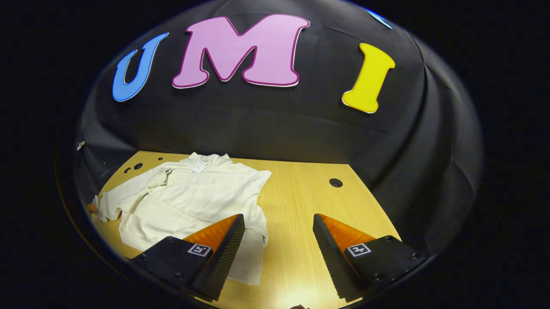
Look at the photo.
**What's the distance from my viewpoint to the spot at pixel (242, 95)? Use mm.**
349

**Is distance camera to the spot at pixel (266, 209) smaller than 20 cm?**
Nope

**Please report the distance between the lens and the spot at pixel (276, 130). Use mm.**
458

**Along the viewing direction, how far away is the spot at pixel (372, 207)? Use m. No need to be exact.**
0.38

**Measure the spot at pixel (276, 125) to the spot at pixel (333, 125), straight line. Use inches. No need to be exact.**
8

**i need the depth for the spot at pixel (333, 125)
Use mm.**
450

